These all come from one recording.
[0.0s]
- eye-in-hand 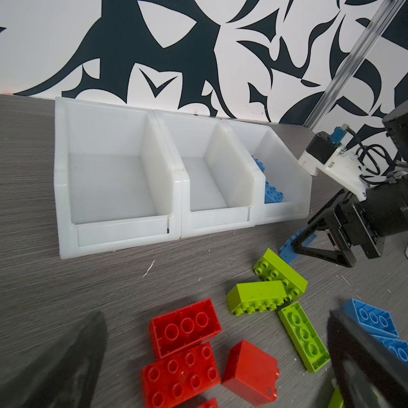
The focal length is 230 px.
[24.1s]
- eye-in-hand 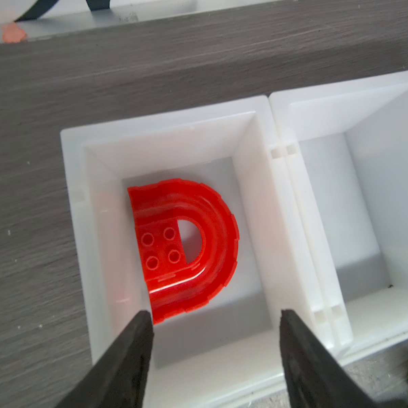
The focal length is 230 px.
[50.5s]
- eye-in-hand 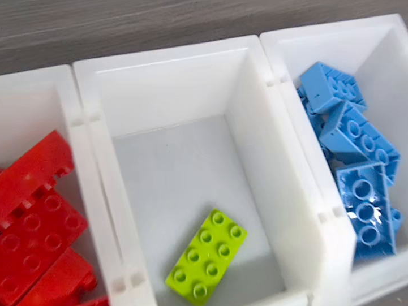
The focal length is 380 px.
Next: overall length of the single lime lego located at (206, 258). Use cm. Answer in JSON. {"answer_cm": 6.2}
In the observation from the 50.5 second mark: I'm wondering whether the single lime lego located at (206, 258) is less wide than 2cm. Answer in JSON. {"answer": false}
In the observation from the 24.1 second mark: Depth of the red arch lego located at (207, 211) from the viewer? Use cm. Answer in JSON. {"answer_cm": 18.5}
